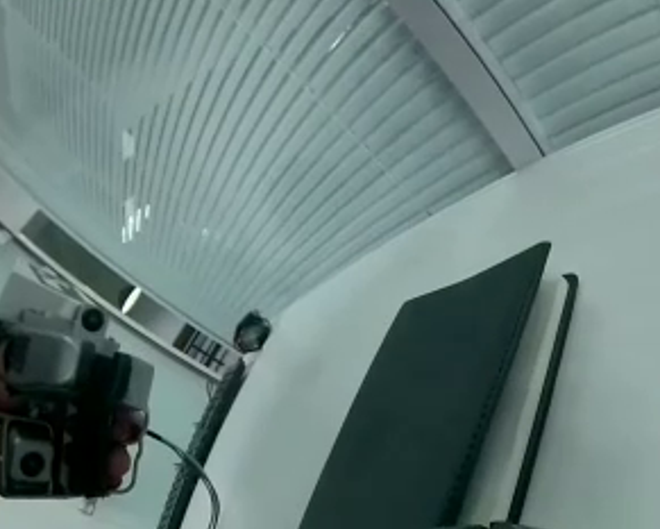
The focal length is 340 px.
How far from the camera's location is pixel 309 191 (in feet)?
1.792

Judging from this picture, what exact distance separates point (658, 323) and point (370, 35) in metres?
0.377

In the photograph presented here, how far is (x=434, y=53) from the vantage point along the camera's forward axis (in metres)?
0.300

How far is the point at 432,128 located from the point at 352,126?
0.100 meters

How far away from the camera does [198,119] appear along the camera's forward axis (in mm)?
551

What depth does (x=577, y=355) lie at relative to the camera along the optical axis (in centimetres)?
12.7

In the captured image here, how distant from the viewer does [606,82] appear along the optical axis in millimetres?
245

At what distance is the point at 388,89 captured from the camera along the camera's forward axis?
1.248 feet

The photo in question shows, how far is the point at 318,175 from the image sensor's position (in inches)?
20.32

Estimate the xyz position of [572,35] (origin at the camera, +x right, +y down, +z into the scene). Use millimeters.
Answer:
(190, -226, 244)

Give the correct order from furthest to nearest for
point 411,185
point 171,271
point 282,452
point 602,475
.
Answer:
1. point 171,271
2. point 411,185
3. point 282,452
4. point 602,475

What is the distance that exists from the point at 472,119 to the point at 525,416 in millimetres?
323

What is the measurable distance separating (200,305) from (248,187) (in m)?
0.602

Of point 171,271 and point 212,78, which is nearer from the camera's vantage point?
point 212,78

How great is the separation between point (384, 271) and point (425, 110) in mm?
190

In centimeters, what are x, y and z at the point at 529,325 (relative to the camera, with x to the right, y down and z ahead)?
(10.9, 3.1, 16.7)

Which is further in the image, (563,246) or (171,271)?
(171,271)

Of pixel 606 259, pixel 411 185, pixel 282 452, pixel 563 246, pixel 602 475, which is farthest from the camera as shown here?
pixel 411 185

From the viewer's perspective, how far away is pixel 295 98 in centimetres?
44.7

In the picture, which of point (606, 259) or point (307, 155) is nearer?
point (606, 259)

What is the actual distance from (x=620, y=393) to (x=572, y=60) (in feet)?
1.023

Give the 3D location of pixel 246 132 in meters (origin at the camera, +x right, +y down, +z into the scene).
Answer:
(-0.125, -0.185, 0.525)

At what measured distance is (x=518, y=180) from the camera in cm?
30.4
